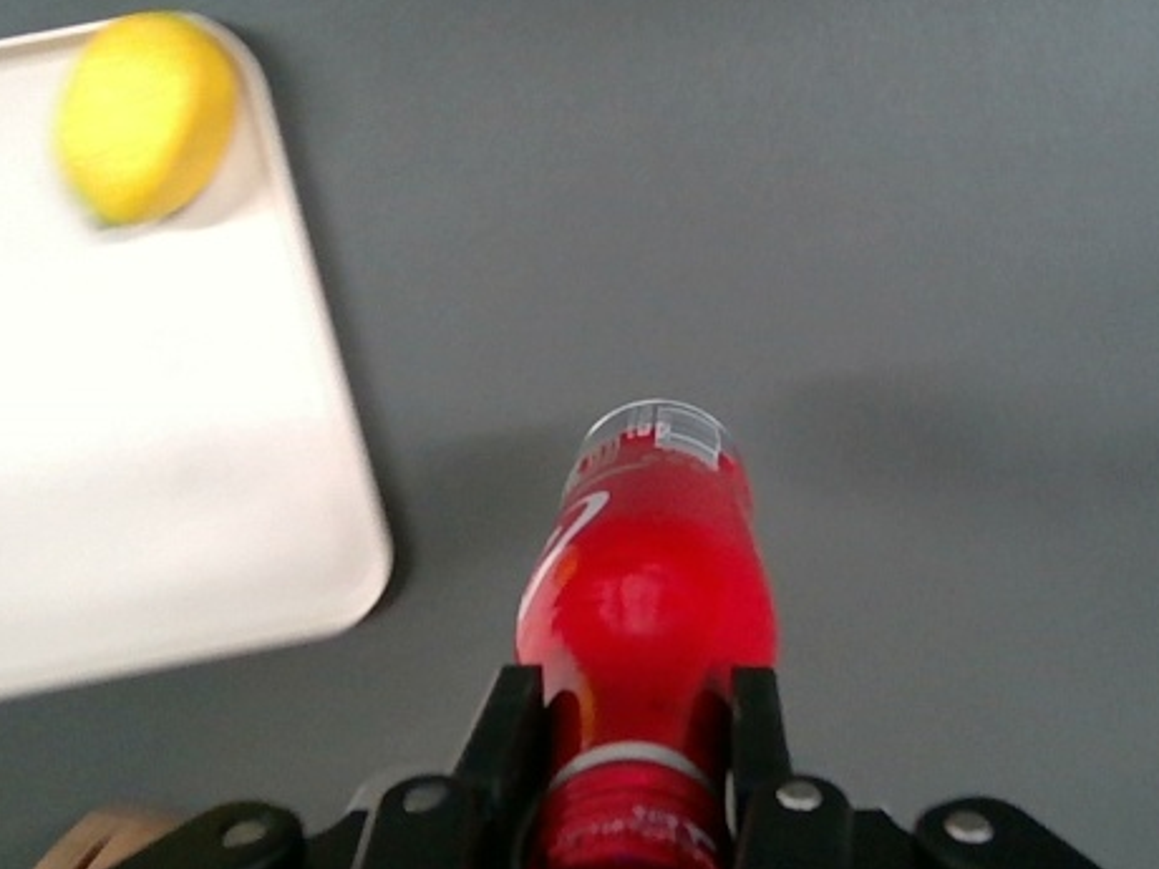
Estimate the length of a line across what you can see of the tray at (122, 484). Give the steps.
Physical size ≈ 27.5 cm
Opposite edges: (13, 39), (136, 669)
Size in pixels = √((136 − 13)² + (669 − 39)²) = 642 px
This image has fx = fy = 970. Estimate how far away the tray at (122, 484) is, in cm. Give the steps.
Distance = focal length × physical size / size in pixels = 970 × 27.5 / 642 = 41.5 cm
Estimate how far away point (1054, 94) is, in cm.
41.5
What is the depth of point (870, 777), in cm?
47.8
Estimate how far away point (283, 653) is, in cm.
44.7
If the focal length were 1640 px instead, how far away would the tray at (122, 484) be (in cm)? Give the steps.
Distance = focal length × physical size / size in pixels = 1640 × 27.5 / 642 = 70.2 cm
